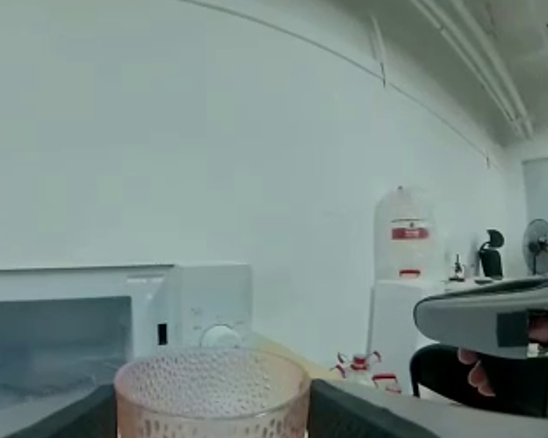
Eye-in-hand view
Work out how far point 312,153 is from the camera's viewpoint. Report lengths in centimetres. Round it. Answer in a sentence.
The camera sees point 312,153 at a depth of 129 centimetres.
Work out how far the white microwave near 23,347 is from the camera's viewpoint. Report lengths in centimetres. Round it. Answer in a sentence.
The camera sees the white microwave near 23,347 at a depth of 31 centimetres.
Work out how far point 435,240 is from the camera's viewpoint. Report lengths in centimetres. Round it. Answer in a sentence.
The camera sees point 435,240 at a depth of 137 centimetres.
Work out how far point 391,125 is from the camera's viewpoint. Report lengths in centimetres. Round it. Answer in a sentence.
The camera sees point 391,125 at a depth of 176 centimetres.
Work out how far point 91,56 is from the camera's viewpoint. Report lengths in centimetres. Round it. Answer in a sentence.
The camera sees point 91,56 at a depth of 75 centimetres.
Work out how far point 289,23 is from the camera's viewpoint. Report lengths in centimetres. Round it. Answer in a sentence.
The camera sees point 289,23 at a depth of 135 centimetres.
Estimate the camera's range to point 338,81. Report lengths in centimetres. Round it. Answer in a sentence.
The distance between the lens and point 338,81 is 149 centimetres.
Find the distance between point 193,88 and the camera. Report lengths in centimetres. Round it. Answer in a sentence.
Along the camera's viewing axis, point 193,88 is 97 centimetres out.
